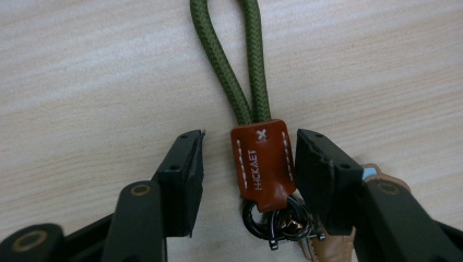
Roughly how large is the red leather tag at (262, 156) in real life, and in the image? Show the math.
Actual size ~ 3.8 cm
Edge pixels: (257, 124), (272, 210)
Size in pixels = sqrt((272 - 257)**2 + (210 - 124)**2) = 87 px
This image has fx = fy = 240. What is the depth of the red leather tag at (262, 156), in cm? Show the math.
Distance = focal length * actual size / size in pixels = 240 * 3.8 / 87 = 10.5 cm
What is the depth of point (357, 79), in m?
0.117
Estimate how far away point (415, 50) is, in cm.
11.9
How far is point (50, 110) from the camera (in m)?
0.101
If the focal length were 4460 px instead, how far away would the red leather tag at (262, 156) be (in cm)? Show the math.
Distance = focal length * actual size / size in pixels = 4460 * 3.8 / 87 = 194.8 cm
